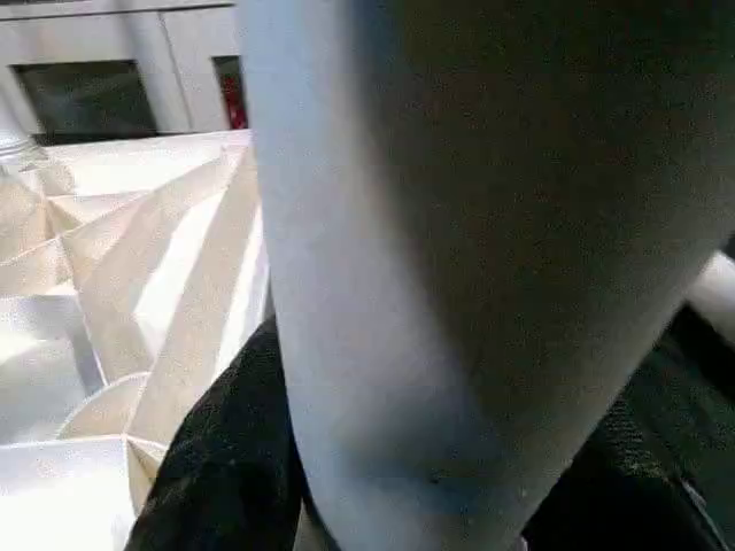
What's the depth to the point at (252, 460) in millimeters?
68 mm
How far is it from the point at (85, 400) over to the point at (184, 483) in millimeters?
234 mm
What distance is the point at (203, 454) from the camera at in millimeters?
68 mm
